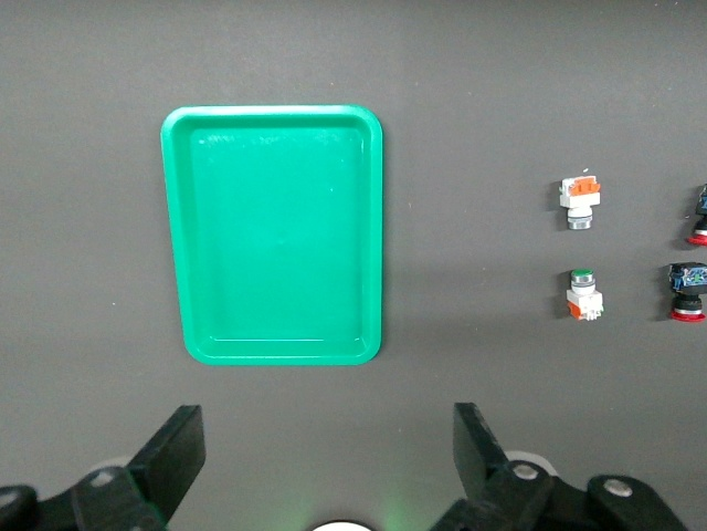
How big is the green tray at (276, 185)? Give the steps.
Real span ≈ 33.0 cm
Edge pixels: (271, 106), (271, 364)
Span in the image = 364 − 106 = 258 px
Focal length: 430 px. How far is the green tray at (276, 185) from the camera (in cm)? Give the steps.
Depth = focal length × real span ÷ span in the image = 430 × 33.0 ÷ 258 = 55.0 cm
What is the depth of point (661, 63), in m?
0.509
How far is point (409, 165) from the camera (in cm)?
54.1
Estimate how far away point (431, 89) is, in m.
0.518
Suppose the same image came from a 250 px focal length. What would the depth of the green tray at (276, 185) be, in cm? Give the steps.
Depth = focal length × real span ÷ span in the image = 250 × 33.0 ÷ 258 = 32.0 cm
